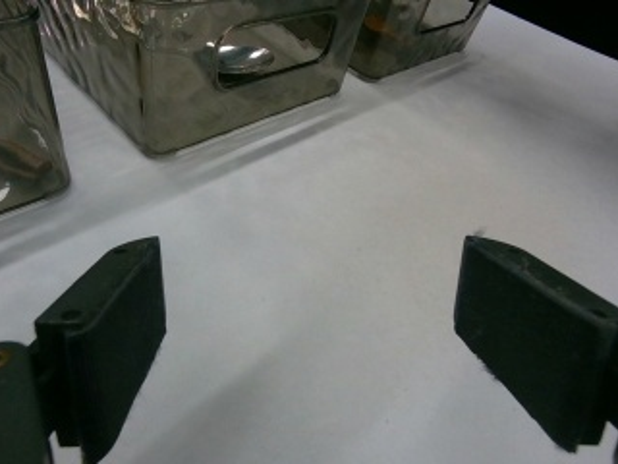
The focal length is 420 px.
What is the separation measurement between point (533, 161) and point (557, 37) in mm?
296

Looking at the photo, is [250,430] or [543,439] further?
[543,439]

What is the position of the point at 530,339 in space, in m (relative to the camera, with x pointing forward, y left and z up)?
(0.081, -0.041, -0.020)

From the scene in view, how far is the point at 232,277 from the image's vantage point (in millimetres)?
169

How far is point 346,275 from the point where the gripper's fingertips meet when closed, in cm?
7.4

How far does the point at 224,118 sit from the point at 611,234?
0.748 ft

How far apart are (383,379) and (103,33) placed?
187 millimetres

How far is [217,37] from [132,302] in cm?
14.2

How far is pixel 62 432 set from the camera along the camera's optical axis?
0.064 metres

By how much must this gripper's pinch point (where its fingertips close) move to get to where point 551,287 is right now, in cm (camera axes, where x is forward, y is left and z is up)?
(-3.6, -4.1, -0.3)

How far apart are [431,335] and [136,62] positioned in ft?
0.549

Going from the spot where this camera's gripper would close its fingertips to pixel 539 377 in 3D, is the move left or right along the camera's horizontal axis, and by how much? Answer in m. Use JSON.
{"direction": "right", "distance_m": 0.040}

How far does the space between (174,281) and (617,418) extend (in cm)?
13.7

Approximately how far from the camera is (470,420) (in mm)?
153

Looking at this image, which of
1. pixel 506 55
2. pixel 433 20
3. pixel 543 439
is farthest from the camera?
pixel 506 55

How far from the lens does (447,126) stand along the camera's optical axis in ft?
0.967

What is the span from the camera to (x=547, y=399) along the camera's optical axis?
3.09 inches

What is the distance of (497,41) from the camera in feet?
1.438

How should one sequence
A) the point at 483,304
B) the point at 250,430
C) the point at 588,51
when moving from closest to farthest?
the point at 483,304
the point at 250,430
the point at 588,51

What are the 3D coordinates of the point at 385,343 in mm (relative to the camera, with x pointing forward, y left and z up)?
(166, -29, -43)

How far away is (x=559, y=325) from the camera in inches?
2.93

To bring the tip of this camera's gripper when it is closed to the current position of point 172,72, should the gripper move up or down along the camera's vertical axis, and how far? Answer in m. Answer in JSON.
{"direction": "up", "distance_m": 0.075}

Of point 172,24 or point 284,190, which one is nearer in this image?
point 172,24

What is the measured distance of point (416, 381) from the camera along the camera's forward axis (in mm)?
158

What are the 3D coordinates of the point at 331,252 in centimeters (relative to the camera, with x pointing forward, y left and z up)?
(19.1, -1.0, -0.9)

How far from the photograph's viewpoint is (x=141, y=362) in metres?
0.081

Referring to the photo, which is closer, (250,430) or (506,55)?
(250,430)
